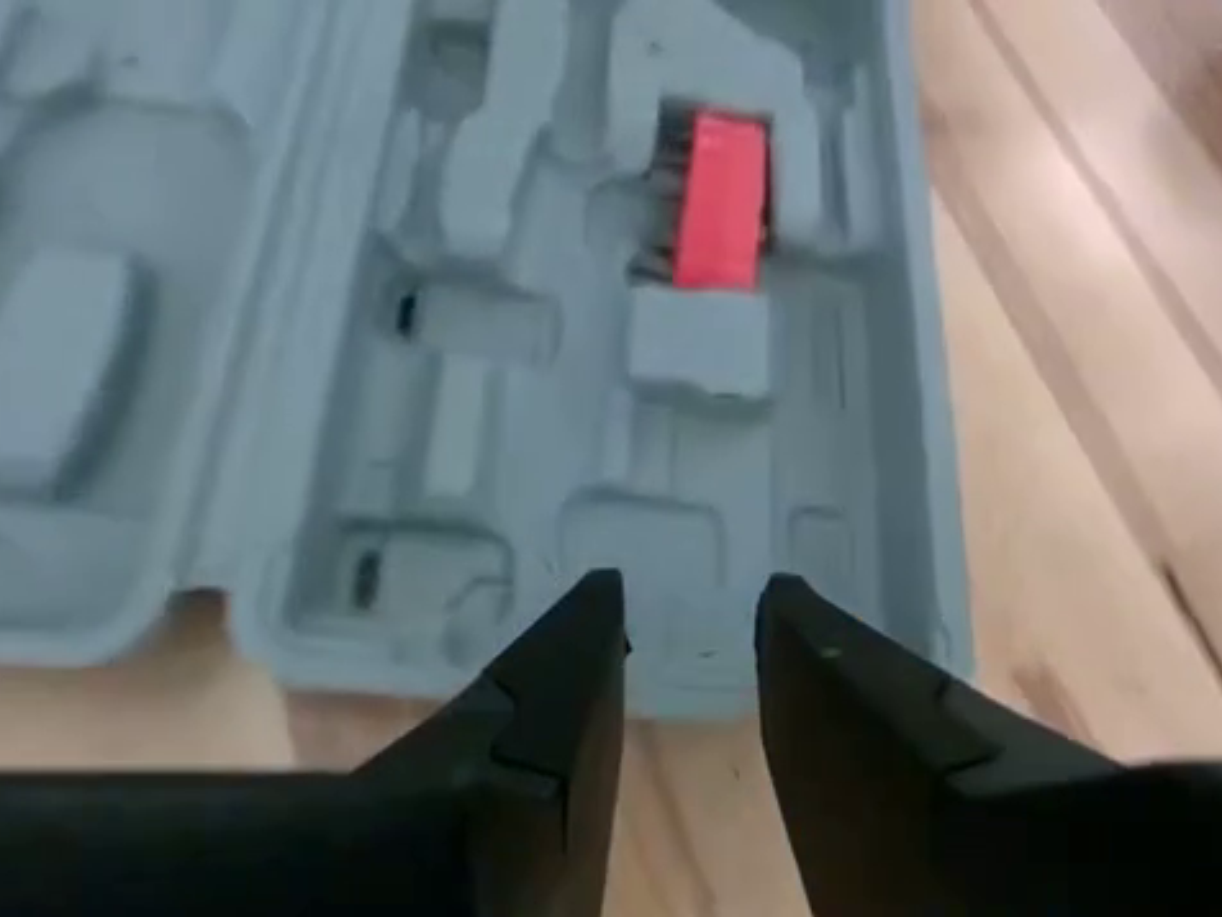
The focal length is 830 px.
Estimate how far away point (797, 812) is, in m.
0.09
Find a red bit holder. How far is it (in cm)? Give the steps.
Location: (727, 175)
Edge pixels: (684, 198), (763, 208)
Span in the image = √((763 - 684)² + (208 - 198)²) = 80 px
True span ≈ 1.7 cm
Distance = focal length · true span / span in the image = 830 · 1.7 / 80 = 17.6 cm
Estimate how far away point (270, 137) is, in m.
0.16
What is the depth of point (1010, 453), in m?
0.19
